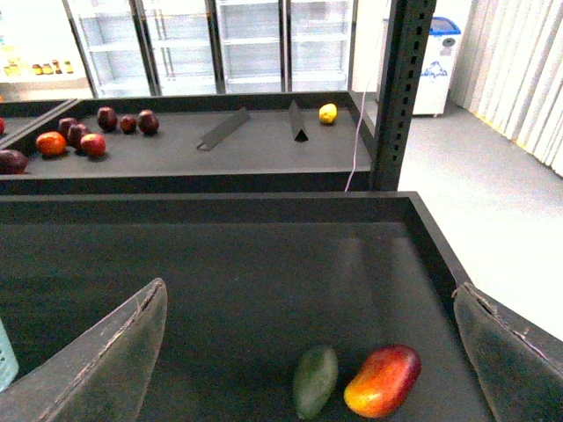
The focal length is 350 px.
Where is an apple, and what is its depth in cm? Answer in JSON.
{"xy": [92, 142], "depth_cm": 113.6}
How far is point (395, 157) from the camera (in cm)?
77.3
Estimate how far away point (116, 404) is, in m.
0.075
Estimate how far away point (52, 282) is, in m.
0.675
